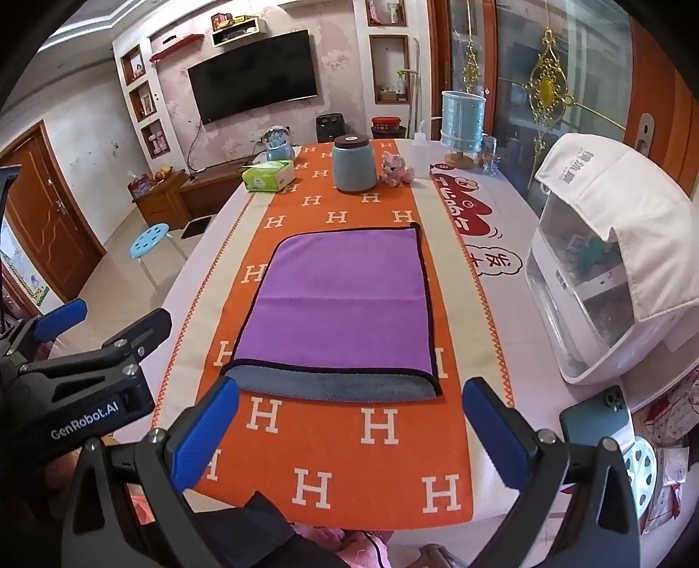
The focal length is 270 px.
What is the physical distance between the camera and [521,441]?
0.065m

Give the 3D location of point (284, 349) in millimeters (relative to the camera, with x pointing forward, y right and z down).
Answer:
(378, -97, 72)

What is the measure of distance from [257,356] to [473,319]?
33.2 cm

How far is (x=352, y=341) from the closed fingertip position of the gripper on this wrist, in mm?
250

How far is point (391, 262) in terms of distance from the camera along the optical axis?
47.1cm

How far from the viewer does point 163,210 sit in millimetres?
2021

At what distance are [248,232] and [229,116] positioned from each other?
2.067 m

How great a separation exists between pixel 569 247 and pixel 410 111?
77.73 inches

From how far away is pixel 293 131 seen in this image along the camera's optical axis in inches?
78.72

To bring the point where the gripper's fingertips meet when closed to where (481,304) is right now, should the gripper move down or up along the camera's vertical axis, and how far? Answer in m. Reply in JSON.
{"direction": "up", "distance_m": 0.030}

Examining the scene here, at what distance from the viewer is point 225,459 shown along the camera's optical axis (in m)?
0.278

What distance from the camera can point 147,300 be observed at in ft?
5.283

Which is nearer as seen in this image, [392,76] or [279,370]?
[279,370]

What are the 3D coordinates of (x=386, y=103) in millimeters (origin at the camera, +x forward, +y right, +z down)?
(1709, 287, -1581)

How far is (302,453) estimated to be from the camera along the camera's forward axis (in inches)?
11.18

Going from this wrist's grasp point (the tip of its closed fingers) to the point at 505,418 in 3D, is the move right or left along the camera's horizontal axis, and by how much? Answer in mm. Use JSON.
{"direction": "right", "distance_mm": 55}

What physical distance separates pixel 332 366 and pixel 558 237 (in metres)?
0.393

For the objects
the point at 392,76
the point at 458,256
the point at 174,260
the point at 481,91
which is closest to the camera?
the point at 458,256

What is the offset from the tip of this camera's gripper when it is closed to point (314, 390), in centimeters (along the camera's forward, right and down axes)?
(19.9, -4.8, 8.0)

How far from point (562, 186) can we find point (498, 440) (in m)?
0.336

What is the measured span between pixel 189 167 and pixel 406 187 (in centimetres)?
258.6

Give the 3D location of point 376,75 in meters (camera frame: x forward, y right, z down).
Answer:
(1.566, 0.201, -1.787)

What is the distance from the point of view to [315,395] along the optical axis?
326 millimetres

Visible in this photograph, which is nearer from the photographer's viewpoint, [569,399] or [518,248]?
[569,399]

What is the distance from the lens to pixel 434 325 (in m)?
0.385

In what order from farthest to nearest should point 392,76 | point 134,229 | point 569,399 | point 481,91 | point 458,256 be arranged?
point 134,229
point 392,76
point 481,91
point 458,256
point 569,399

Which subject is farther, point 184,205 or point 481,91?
point 184,205
